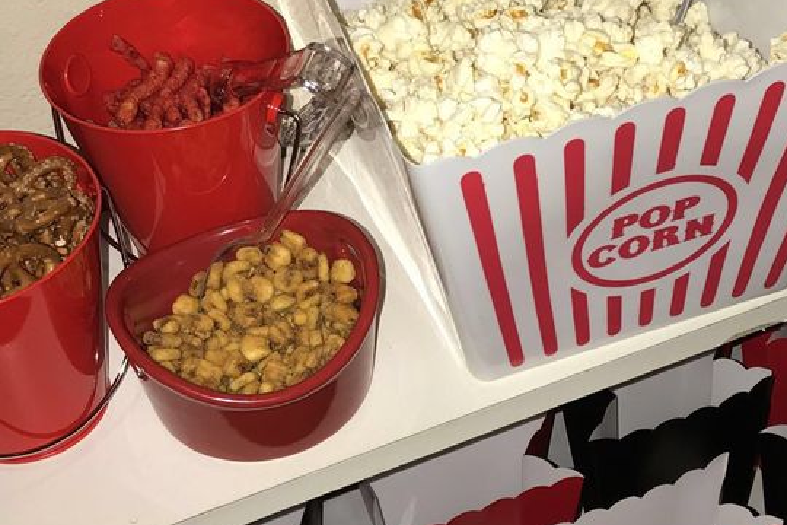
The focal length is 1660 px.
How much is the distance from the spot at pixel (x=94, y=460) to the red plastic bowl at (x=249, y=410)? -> 3.5 in
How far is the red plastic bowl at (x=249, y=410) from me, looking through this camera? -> 26.7 in
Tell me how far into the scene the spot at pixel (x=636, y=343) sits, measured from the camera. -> 29.9 in
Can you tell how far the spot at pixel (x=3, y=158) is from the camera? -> 28.2 in
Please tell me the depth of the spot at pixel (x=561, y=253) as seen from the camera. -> 26.9 in
